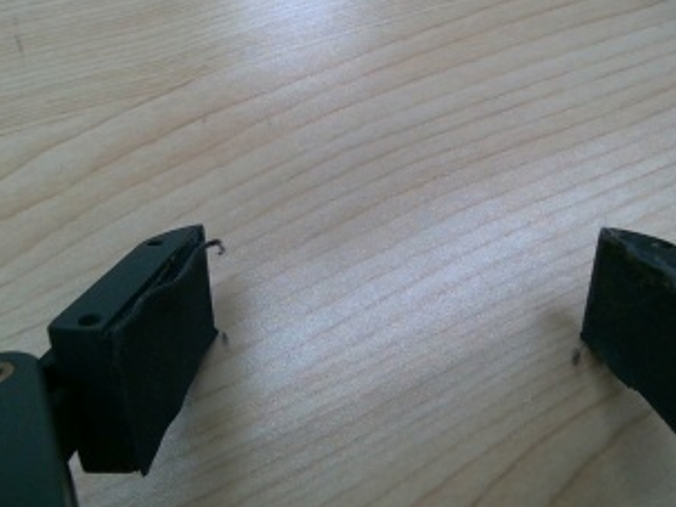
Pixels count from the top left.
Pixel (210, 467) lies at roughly 3.6 in from the camera.
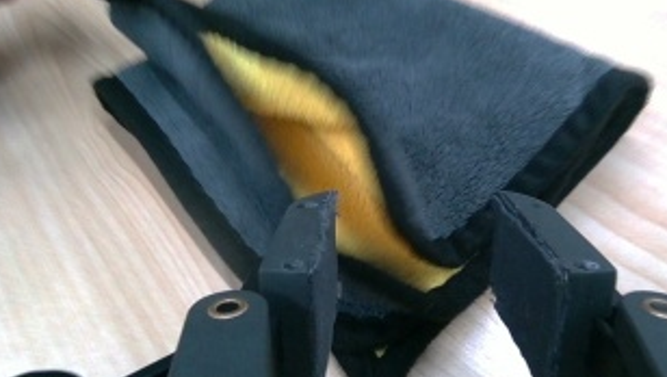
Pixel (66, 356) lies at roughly 6.5 in from the camera.
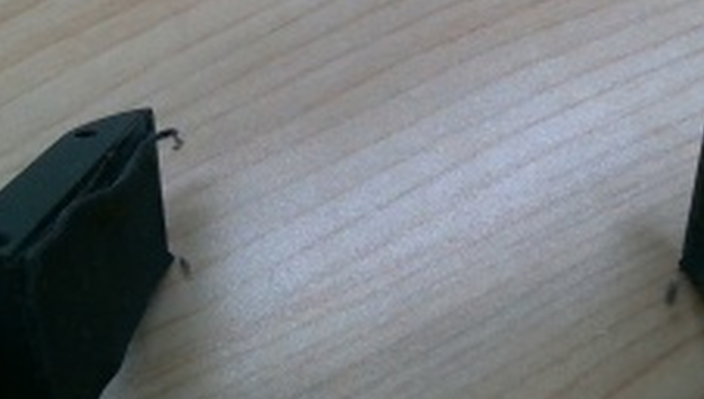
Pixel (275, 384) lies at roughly 3.8 in from the camera.
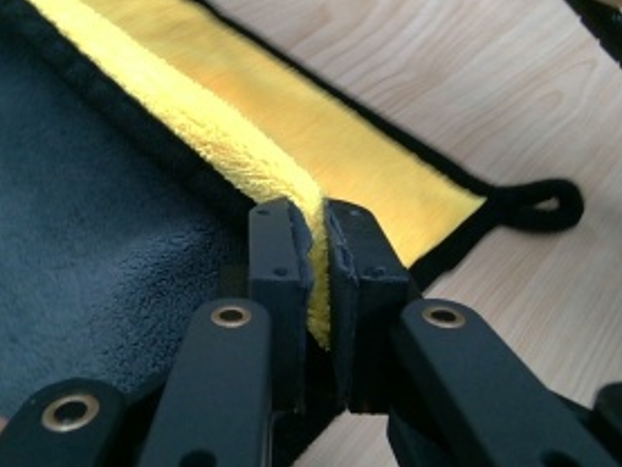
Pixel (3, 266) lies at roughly 6.2 in from the camera.
